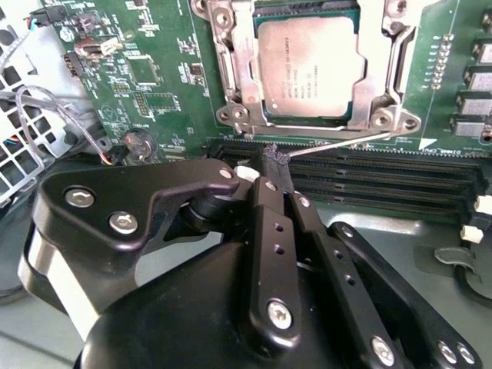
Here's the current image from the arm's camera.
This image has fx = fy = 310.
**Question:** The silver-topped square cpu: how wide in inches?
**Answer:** 1.7

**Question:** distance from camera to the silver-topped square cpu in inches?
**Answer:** 5.1

